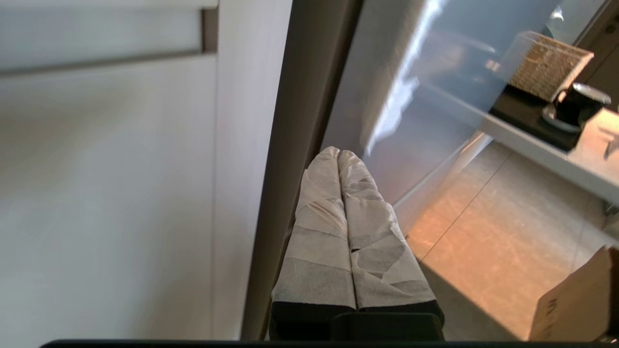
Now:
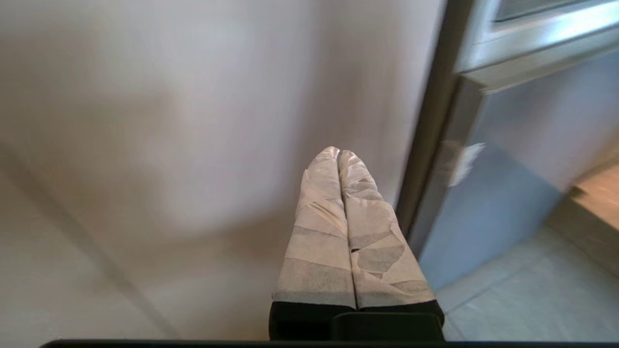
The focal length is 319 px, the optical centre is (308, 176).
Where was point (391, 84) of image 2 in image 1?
[209, 272]
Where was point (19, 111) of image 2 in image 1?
out of view
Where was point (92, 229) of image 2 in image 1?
out of view
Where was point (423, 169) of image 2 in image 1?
[263, 306]
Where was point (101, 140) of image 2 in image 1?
out of view
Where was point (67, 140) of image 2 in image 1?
out of view
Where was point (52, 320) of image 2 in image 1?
out of view
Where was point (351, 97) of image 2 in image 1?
[157, 306]
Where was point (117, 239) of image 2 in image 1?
out of view
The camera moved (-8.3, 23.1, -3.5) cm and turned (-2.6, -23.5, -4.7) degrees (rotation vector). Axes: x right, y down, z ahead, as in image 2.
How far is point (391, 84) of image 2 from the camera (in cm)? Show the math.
In image 1: (209, 272)
Lens distortion: small
Corrected for the turn = (209, 272) rotated by (2.6, 23.5, 4.7) degrees = (337, 250)
Parallax in y = 250 − 84 = 166 px
Pixels from centre = 250 − 176 = 74 px
Depth = (focal length × move down − pixels from centre × move ahead) / parallax = (319 × 23.1 − 74 × (-3.5)) / 166 = (7368.9 − (-259)) / 166 = 7627.9 / 166 = 46.0 cm
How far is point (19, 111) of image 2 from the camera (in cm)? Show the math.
In image 1: out of view, so can't triangulate
Estimated depth ≈ 27.3 cm
